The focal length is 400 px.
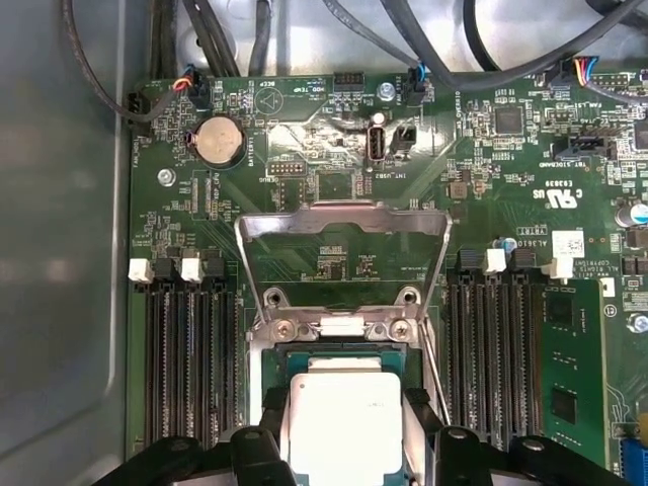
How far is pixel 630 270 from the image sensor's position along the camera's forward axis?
0.163 m

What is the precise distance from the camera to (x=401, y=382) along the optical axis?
156mm

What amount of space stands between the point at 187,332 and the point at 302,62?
13.3 centimetres

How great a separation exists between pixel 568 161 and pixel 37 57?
19.8 centimetres

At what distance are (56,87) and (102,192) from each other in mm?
41

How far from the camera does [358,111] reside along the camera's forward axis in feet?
0.563

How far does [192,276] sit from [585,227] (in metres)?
0.160

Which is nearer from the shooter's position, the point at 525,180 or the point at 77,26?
the point at 77,26

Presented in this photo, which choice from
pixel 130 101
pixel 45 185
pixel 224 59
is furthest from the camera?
pixel 224 59

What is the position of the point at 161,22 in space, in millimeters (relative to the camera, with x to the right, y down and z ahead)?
(-77, -108, 190)

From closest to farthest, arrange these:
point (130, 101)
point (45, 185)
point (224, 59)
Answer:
point (45, 185), point (130, 101), point (224, 59)

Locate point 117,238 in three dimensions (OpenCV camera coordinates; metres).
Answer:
(-0.084, -0.004, 0.166)

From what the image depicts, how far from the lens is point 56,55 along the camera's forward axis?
0.131 m

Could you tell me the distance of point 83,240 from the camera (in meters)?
0.145

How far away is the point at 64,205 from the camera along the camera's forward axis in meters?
0.135

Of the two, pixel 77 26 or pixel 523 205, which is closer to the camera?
pixel 77 26

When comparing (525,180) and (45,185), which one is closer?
(45,185)

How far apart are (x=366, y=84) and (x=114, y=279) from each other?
0.437 ft

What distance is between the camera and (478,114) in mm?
170

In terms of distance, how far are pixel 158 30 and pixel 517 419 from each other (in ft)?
0.769

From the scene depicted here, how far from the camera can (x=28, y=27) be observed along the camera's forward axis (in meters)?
0.120

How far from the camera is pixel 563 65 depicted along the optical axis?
6.28 inches

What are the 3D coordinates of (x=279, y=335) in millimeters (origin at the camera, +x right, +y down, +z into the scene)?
(-17, 35, 161)
